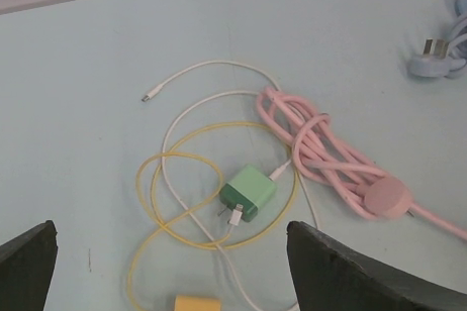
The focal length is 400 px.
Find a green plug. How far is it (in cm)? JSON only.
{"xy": [249, 190], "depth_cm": 38.9}
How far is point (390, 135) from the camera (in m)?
0.418
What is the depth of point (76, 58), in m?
0.530
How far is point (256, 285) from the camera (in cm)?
38.0
